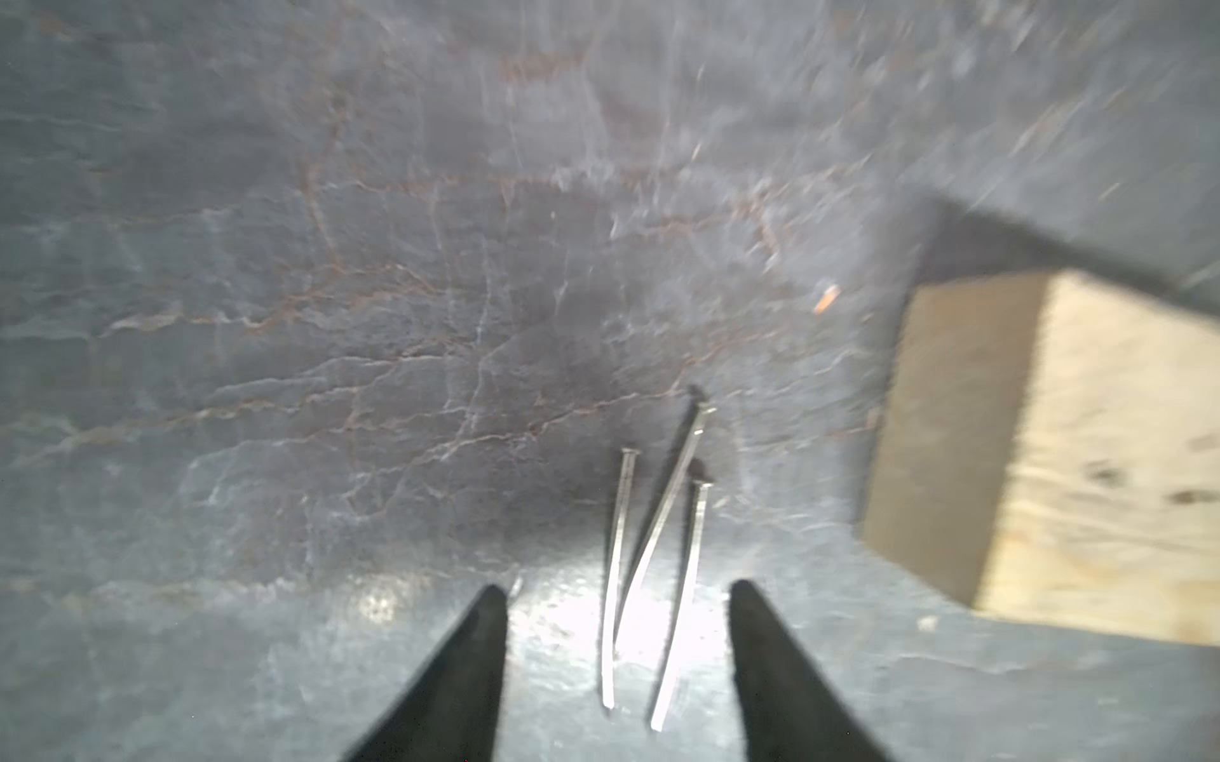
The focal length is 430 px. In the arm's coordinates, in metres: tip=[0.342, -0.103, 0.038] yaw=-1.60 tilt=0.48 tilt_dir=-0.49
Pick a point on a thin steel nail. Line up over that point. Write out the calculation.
Thin steel nail: at (629, 453)
Spot straight below the gripper: (595, 558)
Gap right in the picture ~ 0.009 m
Gap up in the picture ~ 0.027 m
Picture right, in the arm's axes = (cos(yaw), sin(yaw)) = (cos(-1.60), sin(-1.60)) = (-0.029, -1.000)
Picture up, in the arm's axes = (-sin(yaw), cos(yaw)) = (1.000, -0.029)
Move = gap right * picture right + gap up * picture up = 0.009 * (-0.029, -1.000) + 0.027 * (1.000, -0.029) = (0.027, -0.010) m
New position = tip + move = (0.342, -0.103) + (0.027, -0.010) = (0.369, -0.113) m
Distance to move = sqrt(0.027**2 + (-0.010)**2) = 0.029 m
Already lined up (within 0.02 m)? 0.029 >= 0.02, so no
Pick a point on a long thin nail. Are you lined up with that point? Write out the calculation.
Long thin nail: at (705, 408)
Spot straight below the gripper: (595, 558)
Gap right in the picture ~ 0.032 m
Gap up in the picture ~ 0.039 m
Picture right, in the arm's axes = (cos(yaw), sin(yaw)) = (cos(-1.60), sin(-1.60)) = (-0.029, -1.000)
Picture up, in the arm's axes = (-sin(yaw), cos(yaw)) = (1.000, -0.029)
Move = gap right * picture right + gap up * picture up = 0.032 * (-0.029, -1.000) + 0.039 * (1.000, -0.029) = (0.038, -0.033) m
New position = tip + move = (0.342, -0.103) + (0.038, -0.033) = (0.380, -0.136) m
Distance to move = sqrt(0.038**2 + (-0.033)**2) = 0.050 m
Lined up (within 0.02 m)? 0.050 >= 0.02, so no
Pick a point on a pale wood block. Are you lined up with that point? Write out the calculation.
Pale wood block: at (1044, 493)
Spot straight below the gripper: (595, 558)
Gap right in the picture ~ 0.100 m
Gap up in the picture ~ 0.022 m
Picture right, in the arm's axes = (cos(yaw), sin(yaw)) = (cos(-1.60), sin(-1.60)) = (-0.029, -1.000)
Picture up, in the arm's axes = (-sin(yaw), cos(yaw)) = (1.000, -0.029)
Move = gap right * picture right + gap up * picture up = 0.100 * (-0.029, -1.000) + 0.022 * (1.000, -0.029) = (0.019, -0.101) m
New position = tip + move = (0.342, -0.103) + (0.019, -0.101) = (0.361, -0.204) m
Distance to move = sqrt(0.019**2 + (-0.101)**2) = 0.103 m
Lined up (within 0.02 m)? 0.103 >= 0.02, so no
